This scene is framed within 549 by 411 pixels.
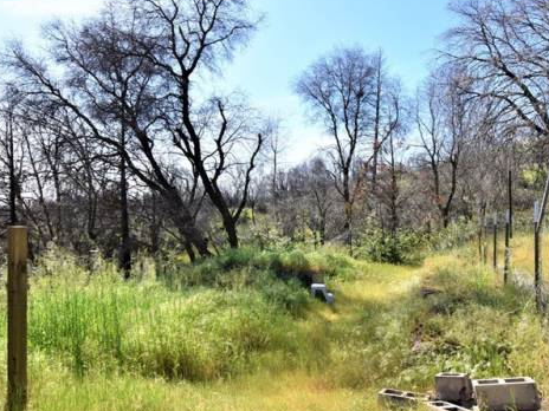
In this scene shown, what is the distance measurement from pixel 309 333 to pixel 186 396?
319 cm

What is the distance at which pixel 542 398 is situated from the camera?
3343mm

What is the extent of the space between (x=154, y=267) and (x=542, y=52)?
15.7m

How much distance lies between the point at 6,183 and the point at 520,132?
819 inches

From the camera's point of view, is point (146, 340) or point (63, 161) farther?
point (63, 161)

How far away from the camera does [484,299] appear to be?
601cm

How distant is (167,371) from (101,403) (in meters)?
1.59

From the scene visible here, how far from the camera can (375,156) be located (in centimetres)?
2613

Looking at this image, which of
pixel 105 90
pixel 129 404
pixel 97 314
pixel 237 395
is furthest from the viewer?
pixel 105 90

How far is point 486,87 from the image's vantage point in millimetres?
17131

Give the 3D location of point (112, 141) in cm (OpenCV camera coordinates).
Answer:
(-550, -215, 1530)

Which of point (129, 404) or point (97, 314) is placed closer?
point (129, 404)

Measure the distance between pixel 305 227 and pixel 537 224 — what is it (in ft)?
86.8

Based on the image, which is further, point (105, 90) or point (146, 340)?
point (105, 90)

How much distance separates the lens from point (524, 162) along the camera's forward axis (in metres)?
14.0

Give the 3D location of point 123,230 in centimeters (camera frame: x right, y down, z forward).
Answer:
(-557, 99, 1628)

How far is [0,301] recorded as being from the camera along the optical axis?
4997 mm

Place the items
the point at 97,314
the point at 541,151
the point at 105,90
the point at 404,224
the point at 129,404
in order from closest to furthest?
the point at 129,404 < the point at 97,314 < the point at 541,151 < the point at 105,90 < the point at 404,224

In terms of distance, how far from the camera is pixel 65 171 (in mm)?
14975

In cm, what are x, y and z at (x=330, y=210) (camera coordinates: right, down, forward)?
(417, 47, 3208)

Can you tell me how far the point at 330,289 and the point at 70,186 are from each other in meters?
10.7

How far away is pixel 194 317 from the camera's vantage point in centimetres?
611

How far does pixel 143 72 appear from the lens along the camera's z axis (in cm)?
1549
